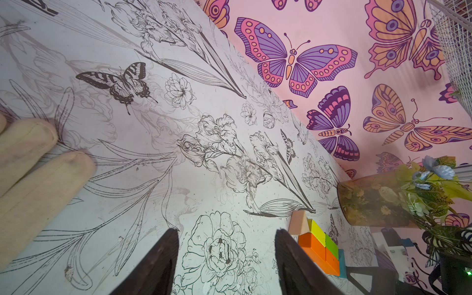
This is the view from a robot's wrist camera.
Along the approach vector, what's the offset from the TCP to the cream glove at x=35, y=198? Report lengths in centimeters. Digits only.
4.1
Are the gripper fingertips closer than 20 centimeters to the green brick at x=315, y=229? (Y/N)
N
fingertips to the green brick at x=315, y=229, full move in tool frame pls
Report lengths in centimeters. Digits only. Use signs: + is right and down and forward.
(19.0, 23.1, 18.1)
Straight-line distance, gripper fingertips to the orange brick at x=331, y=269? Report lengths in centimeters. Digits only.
39.9
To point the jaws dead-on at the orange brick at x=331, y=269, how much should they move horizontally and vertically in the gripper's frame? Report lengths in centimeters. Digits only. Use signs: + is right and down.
(22.4, 29.8)
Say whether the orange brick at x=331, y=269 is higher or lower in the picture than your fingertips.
lower
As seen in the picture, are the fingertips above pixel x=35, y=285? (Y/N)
Y
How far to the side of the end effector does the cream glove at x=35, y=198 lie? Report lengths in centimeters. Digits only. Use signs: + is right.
-16.0
